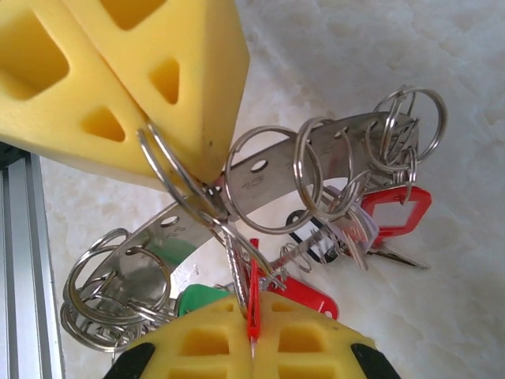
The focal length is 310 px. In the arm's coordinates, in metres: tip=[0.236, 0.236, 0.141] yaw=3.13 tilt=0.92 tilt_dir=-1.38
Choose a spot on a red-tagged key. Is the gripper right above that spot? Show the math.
Red-tagged key: pixel (253, 305)
Going straight down, the gripper lands at: (302, 325)
Gap right in the picture ≈ 0.005 m (as if seen from straight overhead; perspective puts the point's pixel left of the landing spot)
Gap up in the picture ≈ -0.001 m
Picture right, in the arm's axes = (cos(yaw), sin(yaw)) = (cos(3.13), sin(3.13)) = (-1.000, 0.012)
Picture up, in the arm's axes = (-sin(yaw), cos(yaw)) = (-0.012, -1.000)
Move = gap right * picture right + gap up * picture up = 0.005 * (-1.000, 0.012) + (-0.001) * (-0.012, -1.000) = (-0.005, 0.001) m
New position = tip + move = (0.236, 0.236) + (-0.005, 0.001) = (0.231, 0.237) m
Length of the move = sqrt((-0.005)^2 + 0.001^2) = 0.005 m
Lined up (within 0.02 m)? 0.005 < 0.02, so yes
